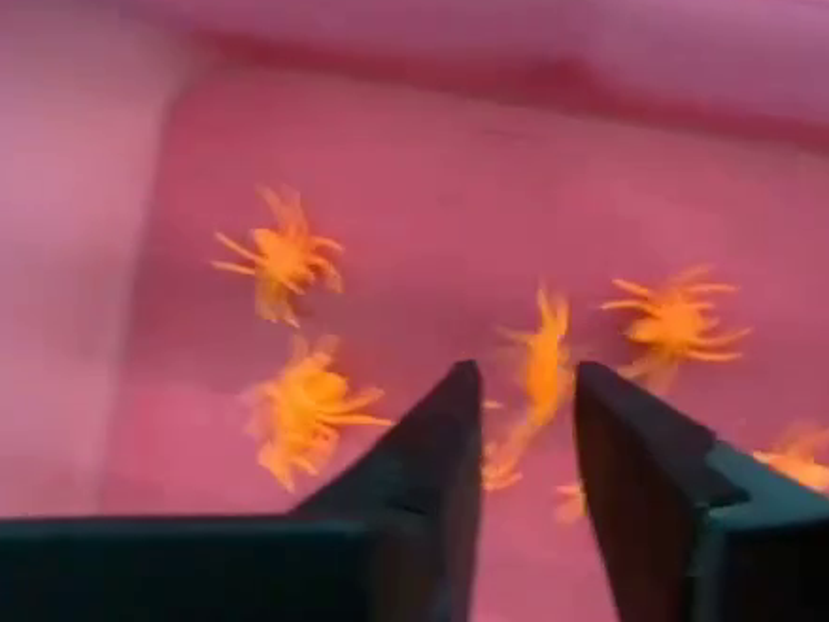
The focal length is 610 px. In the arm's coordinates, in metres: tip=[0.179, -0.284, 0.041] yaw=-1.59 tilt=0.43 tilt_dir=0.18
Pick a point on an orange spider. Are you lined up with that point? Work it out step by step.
Orange spider: at (287, 265)
Going straight down, the gripper lands at: (535, 366)
Offset right in the picture ~ -0.063 m
Offset up in the picture ~ 0.025 m
Picture right, in the arm's axes = (cos(yaw), sin(yaw)) = (cos(-1.59), sin(-1.59)) = (-0.019, -1.000)
Picture up, in the arm's axes = (-sin(yaw), cos(yaw)) = (1.000, -0.019)
Move = offset right * picture right + offset up * picture up = -0.063 * (-0.019, -1.000) + 0.025 * (1.000, -0.019) = (0.026, 0.063) m
New position = tip + move = (0.179, -0.284) + (0.026, 0.063) = (0.205, -0.221) m
Length of the move = sqrt(0.026**2 + 0.063**2) = 0.068 m
Lined up (within 0.02 m)? 0.068 >= 0.02, so no
